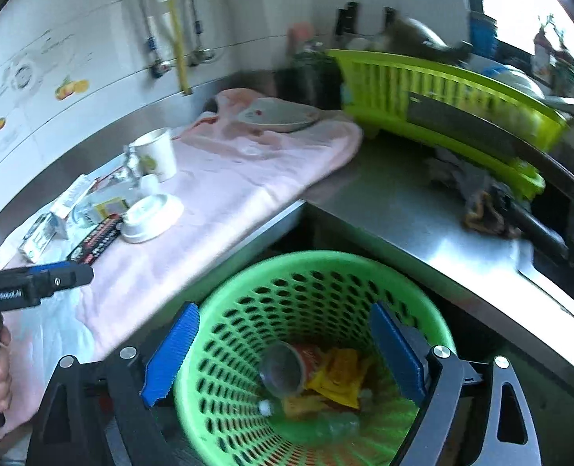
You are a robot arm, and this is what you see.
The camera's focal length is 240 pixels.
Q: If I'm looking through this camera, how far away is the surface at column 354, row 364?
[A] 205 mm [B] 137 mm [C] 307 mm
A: C
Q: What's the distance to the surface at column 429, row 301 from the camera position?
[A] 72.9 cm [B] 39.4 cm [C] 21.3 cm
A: C
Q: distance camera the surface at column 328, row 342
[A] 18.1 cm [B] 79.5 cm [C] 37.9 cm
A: C
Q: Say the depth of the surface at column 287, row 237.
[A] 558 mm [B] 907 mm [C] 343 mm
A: C
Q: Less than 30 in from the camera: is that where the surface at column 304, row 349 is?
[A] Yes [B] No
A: A
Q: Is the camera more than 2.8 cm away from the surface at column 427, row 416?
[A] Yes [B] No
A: A
